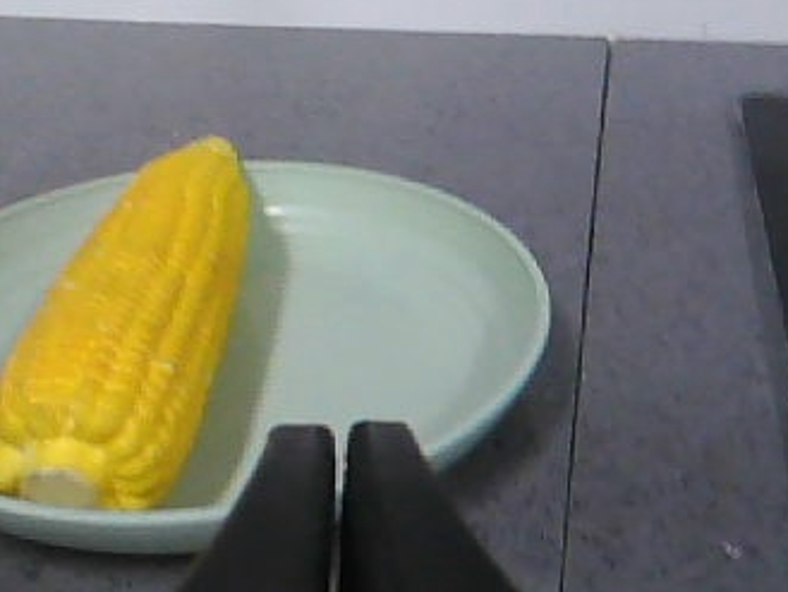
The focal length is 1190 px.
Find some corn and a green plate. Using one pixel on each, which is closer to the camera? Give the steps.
Corn: pixel (94, 408), depth ≈ 26.6 cm
Green plate: pixel (394, 305), depth ≈ 37.1 cm
Depths: 26.6 < 37.1
Closer: corn
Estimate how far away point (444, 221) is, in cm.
39.0
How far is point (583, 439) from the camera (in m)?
0.313
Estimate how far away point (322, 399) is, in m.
0.327
